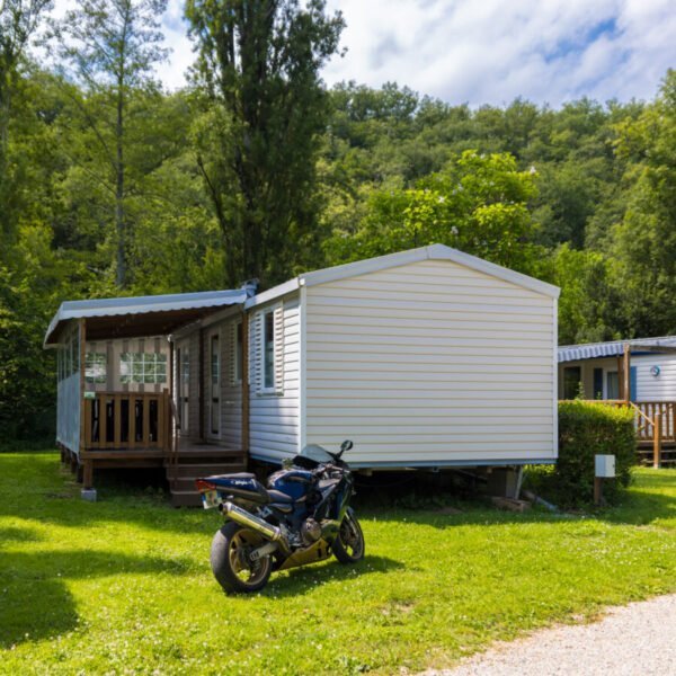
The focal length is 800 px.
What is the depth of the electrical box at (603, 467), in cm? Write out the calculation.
Opposite edges: (605, 454), (605, 478)
Real size ≈ 32.4 cm
Size in pixels = 478 - 454 = 24 px
Distance = focal length · real size / size in pixels = 800 · 32.4 / 24 = 1080.0 cm
